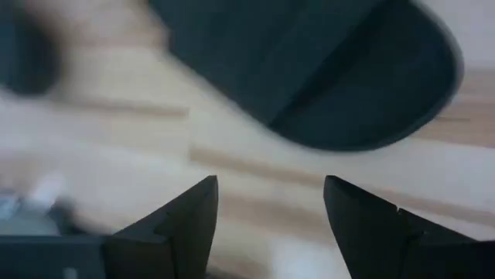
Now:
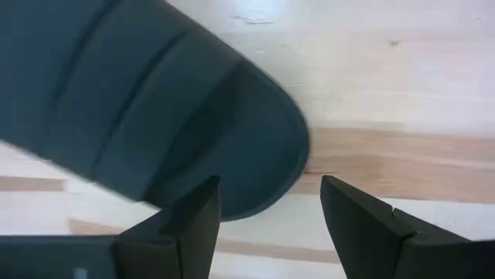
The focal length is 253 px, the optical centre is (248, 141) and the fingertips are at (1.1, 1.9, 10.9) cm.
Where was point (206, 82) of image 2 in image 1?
[355, 13]
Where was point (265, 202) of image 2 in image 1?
[384, 140]
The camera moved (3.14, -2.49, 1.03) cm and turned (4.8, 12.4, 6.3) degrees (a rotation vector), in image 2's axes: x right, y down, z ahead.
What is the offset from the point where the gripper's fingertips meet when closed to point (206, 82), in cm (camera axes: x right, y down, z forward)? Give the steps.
Match in image 1: (355, 13)
Lens distortion: small
Corrected for the turn = (355, 13) rotated by (-4.8, -12.4, -6.3) degrees = (280, 38)
Disparity in x = 280 - 206 = 74 px
Pixels from centre = 280 - 248 = 32 px
Depth = (focal length × move right - pixels from centre × move ahead) / disparity = (253 × 3.14 - 32 × 1.03) / 74 = (794.42 - 32.96) / 74 = 761.46 / 74 = 10.3 cm
Right of the camera = (x - centre x) × depth / focal length = (206 - 248) × 10.3 / 253 = -1.7 cm
Down from the camera = (y - centre y) × depth / focal length = (82 - 141) × 10.3 / 253 = -2.4 cm
Offset = (right, down, depth) - fingertips = (-1.7, -2.4, 10.3) - (1.1, 1.9, 10.9) = (-2.8, -4.3, -0.6) cm
Would the fingertips close on that exact spot? no
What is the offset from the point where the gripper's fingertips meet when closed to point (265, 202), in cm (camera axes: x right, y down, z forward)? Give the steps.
Match in image 1: (384, 140)
Lens distortion: small
Corrected for the turn = (384, 140) rotated by (-4.8, -12.4, -6.3) degrees = (320, 150)
Disparity in x = 320 - 265 = 55 px
Pixels from centre = 320 - 248 = 72 px
Depth = (focal length × move right - pixels from centre × move ahead) / disparity = (253 × 3.14 - 72 × 1.03) / 55 = (794.42 - 74.16) / 55 = 720.26 / 55 = 13.1 cm
Right of the camera = (x - centre x) × depth / focal length = (265 - 248) × 13.1 / 253 = 0.9 cm
Down from the camera = (y - centre y) × depth / focal length = (202 - 141) × 13.1 / 253 = 3.2 cm
Offset = (right, down, depth) - fingertips = (0.9, 3.2, 13.1) - (1.1, 1.9, 10.9) = (-0.2, 1.3, 2.2) cm
Would the fingertips close on that exact spot? no
